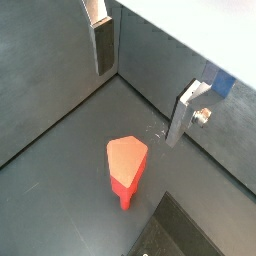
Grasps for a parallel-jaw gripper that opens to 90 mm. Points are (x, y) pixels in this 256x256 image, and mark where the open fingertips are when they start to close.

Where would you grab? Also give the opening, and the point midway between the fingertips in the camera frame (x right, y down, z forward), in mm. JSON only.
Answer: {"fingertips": [[101, 169], [152, 168]], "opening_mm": 75, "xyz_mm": [3, 44, 230]}

